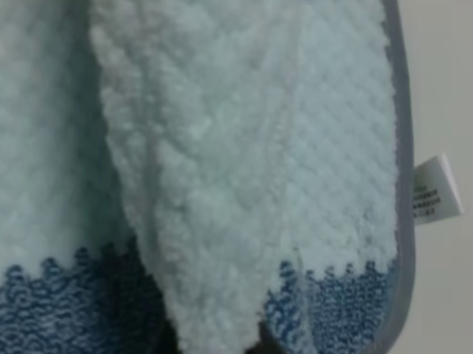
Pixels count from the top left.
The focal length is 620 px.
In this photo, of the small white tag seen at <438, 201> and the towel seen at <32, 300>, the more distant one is the small white tag.
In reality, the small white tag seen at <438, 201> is 0.014 metres wide.
